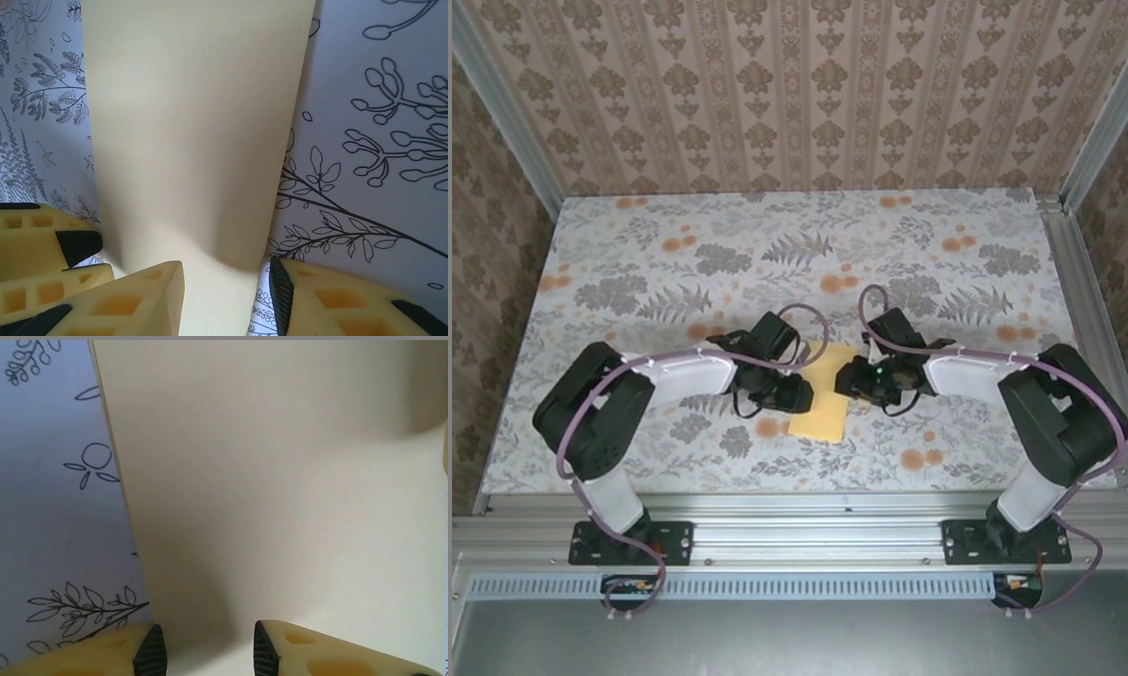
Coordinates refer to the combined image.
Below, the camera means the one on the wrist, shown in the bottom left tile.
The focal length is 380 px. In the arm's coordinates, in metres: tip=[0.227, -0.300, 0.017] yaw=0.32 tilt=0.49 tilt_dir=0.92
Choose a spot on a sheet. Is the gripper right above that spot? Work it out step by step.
Sheet: at (275, 438)
Spot straight below the gripper: (199, 629)
Gap right in the image ≈ 0.020 m
Gap up in the image ≈ 0.048 m
Image right, in the arm's axes = (cos(yaw), sin(yaw)) = (cos(0.32), sin(0.32)) = (0.949, 0.315)
Image up, in the arm's axes = (-sin(yaw), cos(yaw)) = (-0.315, 0.949)
Move = gap right × image right + gap up × image up = 0.020 × (0.949, 0.315) + 0.048 × (-0.315, 0.949) = (0.004, 0.052) m
Goal = tip + move = (0.227, -0.300) + (0.004, 0.052) = (0.231, -0.248) m
Distance to move = √(0.004² + 0.052²) = 0.052 m
Lined up (within 0.02 m)? 0.052 ≥ 0.02, so no
